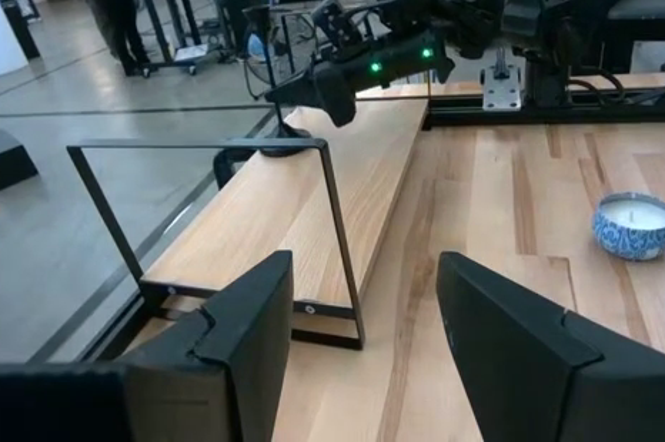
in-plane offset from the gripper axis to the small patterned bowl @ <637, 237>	0.245 meters right, then 0.110 meters down
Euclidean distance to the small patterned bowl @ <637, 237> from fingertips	0.363 meters
